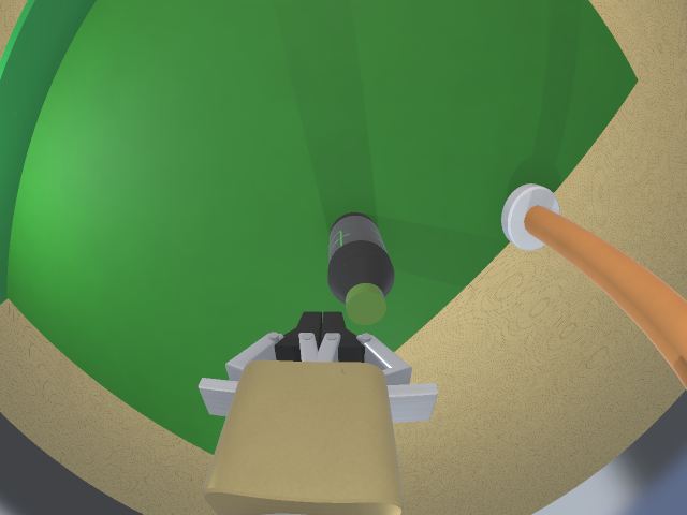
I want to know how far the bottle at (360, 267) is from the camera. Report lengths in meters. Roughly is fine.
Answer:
0.25
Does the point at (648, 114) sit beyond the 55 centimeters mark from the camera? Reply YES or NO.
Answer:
YES
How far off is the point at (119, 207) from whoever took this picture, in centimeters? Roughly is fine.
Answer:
36
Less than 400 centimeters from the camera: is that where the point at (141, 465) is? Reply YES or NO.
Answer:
YES
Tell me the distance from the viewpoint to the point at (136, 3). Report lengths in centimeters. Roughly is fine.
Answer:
25
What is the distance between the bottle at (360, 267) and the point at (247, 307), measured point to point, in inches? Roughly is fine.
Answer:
9
